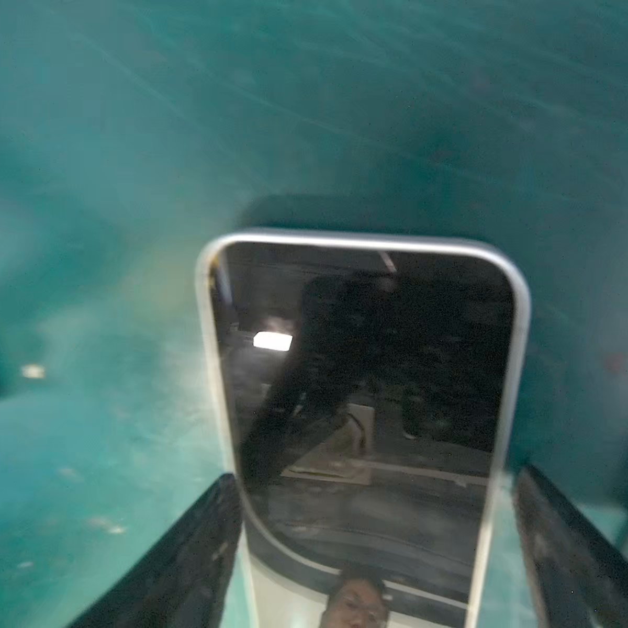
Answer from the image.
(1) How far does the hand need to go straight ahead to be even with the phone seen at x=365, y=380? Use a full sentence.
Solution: Measured along the approach axis, the fingertips are short of the phone by 0.8 cm.
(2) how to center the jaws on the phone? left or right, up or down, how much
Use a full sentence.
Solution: Lining the jaws up with the phone requires a translation of 0.1 cm to the left and 3.3 cm up.
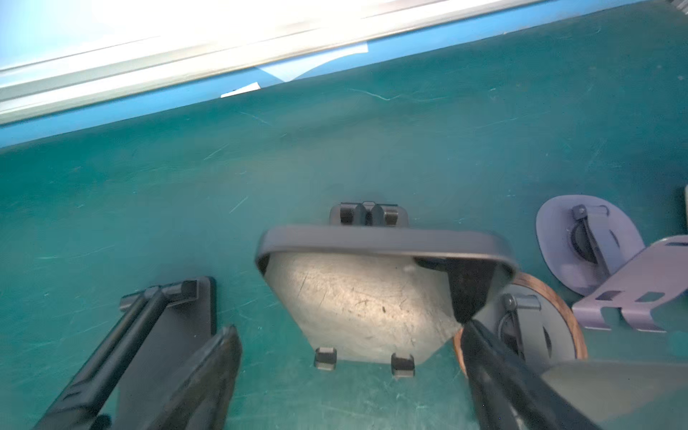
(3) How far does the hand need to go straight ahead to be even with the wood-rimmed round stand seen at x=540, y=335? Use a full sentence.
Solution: Measured along the approach axis, the fingertips are short of the wood-rimmed round stand seen at x=540, y=335 by 5.0 cm.
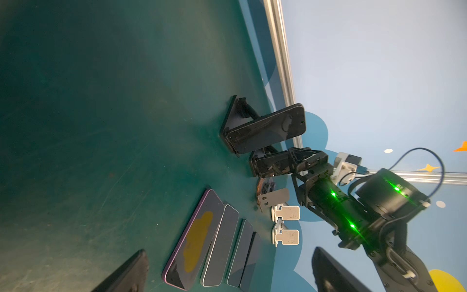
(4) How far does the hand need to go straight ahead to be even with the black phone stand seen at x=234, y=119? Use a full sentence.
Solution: Measured along the approach axis, the fingertips are short of the black phone stand seen at x=234, y=119 by 28.8 cm.
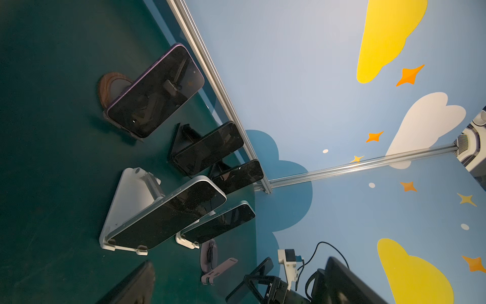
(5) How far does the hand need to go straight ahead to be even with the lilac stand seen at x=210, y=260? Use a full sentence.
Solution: Measured along the approach axis, the fingertips are short of the lilac stand seen at x=210, y=260 by 21.0 cm.
